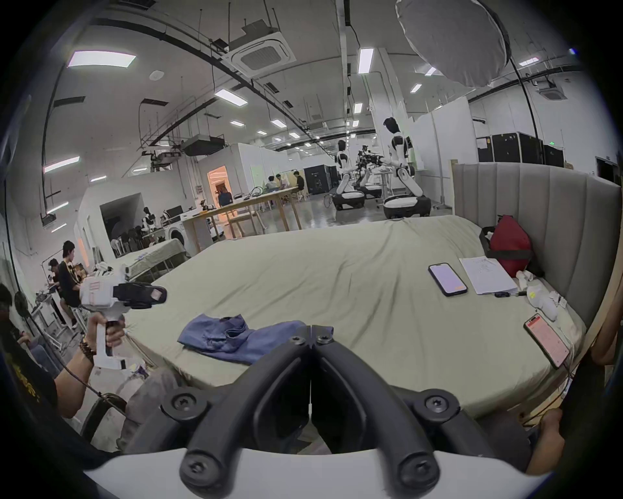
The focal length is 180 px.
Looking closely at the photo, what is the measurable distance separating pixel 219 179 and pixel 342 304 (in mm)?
8299

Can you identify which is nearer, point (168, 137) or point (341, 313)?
point (341, 313)

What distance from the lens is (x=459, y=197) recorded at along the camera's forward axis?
34.67 inches

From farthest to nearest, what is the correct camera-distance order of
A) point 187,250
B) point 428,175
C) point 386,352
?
point 428,175, point 187,250, point 386,352

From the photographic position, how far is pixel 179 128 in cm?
521.8

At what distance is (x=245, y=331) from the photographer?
42.2cm

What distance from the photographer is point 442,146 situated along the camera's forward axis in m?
2.275

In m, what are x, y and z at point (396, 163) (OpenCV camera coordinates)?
(1.115, -1.130, 2.101)

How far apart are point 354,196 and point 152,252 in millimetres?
3688

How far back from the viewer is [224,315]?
0.530 m

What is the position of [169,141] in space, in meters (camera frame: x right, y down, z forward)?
(-5.662, -4.309, 5.016)

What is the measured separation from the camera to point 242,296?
627mm

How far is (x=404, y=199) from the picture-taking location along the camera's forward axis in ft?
7.637

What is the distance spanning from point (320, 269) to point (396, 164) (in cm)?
213.9

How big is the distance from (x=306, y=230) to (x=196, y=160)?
833.2cm

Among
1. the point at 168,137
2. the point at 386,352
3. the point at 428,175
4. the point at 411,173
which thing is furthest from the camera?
the point at 168,137

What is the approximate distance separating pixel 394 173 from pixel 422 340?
2.622 meters

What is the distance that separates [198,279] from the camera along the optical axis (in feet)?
2.818

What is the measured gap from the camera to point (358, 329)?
1.301 ft

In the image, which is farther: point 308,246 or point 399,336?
point 308,246

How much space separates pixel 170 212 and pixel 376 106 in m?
8.175

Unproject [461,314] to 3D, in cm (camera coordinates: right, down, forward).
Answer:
(36.6, 15.8, 33.3)

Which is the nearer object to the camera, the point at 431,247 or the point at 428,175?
the point at 431,247
